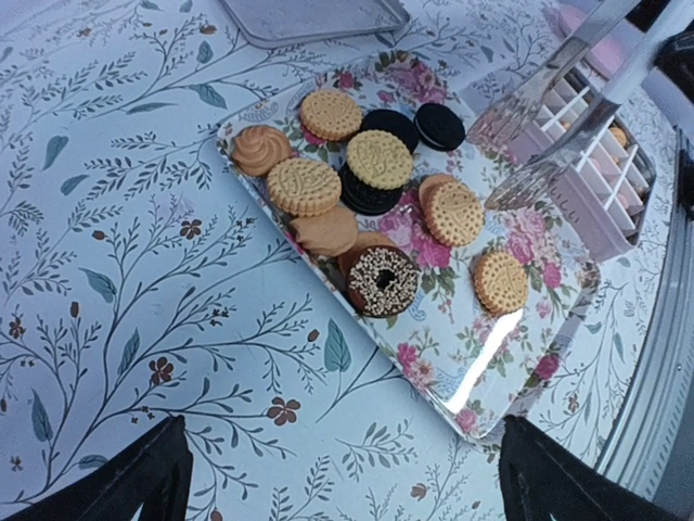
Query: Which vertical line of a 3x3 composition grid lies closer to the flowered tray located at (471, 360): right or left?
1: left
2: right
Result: 2
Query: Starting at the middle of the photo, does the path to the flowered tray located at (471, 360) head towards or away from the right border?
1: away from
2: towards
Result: 2
